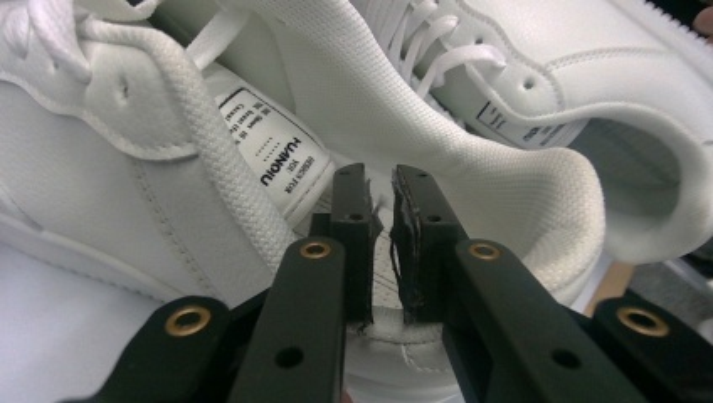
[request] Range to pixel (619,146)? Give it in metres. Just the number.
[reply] 0.209
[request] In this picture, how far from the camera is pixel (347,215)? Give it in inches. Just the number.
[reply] 3.4
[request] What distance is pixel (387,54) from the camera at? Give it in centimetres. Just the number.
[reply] 20.7
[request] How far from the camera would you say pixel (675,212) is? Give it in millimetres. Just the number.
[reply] 160
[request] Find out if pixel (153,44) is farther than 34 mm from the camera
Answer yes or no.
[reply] Yes.
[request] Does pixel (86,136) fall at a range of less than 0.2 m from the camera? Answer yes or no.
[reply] Yes.
